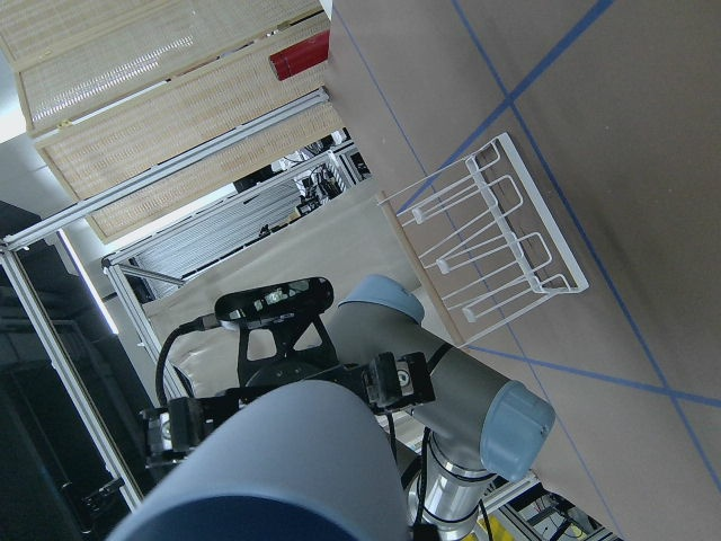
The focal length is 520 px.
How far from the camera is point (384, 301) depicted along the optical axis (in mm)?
521

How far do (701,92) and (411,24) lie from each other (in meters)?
0.47

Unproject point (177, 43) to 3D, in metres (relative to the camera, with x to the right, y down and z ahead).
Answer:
(-0.620, -0.762, 1.755)

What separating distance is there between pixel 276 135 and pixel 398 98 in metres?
0.99

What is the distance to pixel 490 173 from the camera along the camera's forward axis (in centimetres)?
75.7

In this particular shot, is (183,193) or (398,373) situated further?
(183,193)

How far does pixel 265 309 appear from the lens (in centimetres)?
36.9

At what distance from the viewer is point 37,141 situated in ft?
5.54

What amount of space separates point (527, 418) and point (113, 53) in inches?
72.31

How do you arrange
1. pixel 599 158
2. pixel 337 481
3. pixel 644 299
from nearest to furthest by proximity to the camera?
pixel 337 481
pixel 599 158
pixel 644 299

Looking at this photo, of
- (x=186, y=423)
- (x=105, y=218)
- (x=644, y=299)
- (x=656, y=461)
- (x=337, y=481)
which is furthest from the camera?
(x=105, y=218)

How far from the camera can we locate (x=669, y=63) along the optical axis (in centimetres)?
39.4

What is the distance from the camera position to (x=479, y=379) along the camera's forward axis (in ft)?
1.56

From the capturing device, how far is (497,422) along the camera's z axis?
0.46 m

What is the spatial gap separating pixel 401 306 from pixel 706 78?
310mm

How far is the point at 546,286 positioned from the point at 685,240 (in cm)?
31.2

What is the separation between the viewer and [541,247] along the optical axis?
731 millimetres

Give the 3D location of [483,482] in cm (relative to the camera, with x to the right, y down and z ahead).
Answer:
(12.1, 21.1, 51.1)

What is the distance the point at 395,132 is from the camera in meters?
1.05

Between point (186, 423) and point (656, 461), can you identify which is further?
point (656, 461)

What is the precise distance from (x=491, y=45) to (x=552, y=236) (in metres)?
0.25

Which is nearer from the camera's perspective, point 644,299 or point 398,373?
point 398,373

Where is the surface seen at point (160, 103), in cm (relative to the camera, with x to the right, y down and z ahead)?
(-67.3, -55.7, 174.5)
